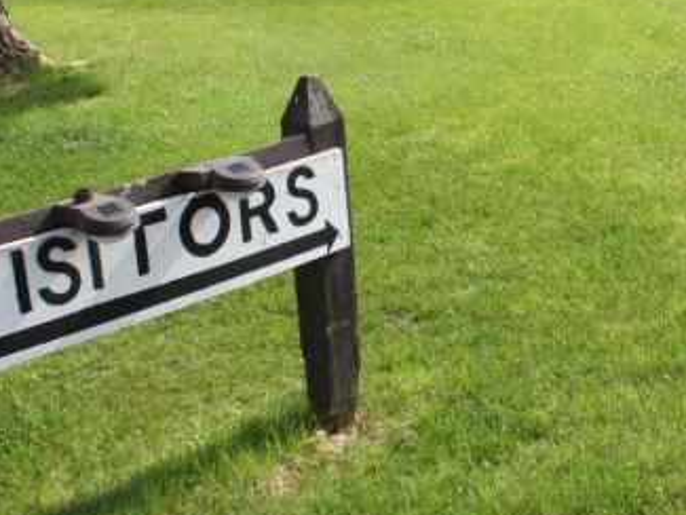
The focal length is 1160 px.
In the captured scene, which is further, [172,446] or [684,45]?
[684,45]

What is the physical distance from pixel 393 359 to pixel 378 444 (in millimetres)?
601

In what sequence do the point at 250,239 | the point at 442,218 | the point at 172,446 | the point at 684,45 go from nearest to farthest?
the point at 250,239 < the point at 172,446 < the point at 442,218 < the point at 684,45

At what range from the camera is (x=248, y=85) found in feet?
29.3

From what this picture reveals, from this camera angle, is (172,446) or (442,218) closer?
(172,446)

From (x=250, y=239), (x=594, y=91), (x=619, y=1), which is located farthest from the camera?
(x=619, y=1)

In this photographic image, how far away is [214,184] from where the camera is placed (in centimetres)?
331

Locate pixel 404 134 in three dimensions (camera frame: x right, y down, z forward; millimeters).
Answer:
(386, -777, 7287)

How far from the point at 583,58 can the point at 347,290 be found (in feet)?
19.5

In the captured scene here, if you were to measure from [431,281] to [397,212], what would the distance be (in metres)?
0.91

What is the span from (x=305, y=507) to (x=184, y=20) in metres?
9.43

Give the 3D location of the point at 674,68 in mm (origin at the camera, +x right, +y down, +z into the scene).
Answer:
(2542, -1444, 8637)

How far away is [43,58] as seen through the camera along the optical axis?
9.94 m

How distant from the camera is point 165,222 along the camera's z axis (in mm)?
3284

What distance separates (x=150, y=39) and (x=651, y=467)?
8.53 meters

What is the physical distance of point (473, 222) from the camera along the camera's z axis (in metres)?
5.76

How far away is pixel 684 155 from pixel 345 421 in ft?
10.9

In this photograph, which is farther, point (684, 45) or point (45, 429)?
point (684, 45)

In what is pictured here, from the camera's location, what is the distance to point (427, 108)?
307 inches

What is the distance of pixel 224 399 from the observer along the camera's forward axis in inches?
174

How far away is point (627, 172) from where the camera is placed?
6216 mm

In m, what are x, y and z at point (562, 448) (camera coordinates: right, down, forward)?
(0.70, 0.61, 3.71)

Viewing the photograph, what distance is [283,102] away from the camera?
27.0 ft
